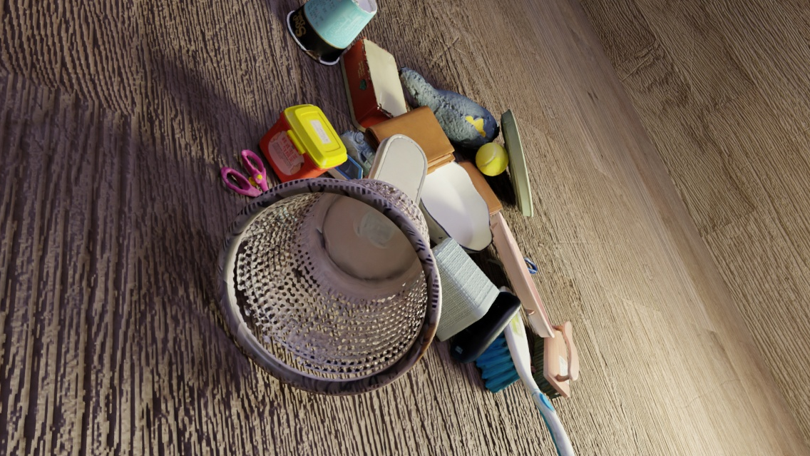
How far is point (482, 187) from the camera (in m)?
1.249
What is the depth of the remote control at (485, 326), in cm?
95.7
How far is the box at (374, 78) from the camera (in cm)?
111.3
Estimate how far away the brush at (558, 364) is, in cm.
111.9
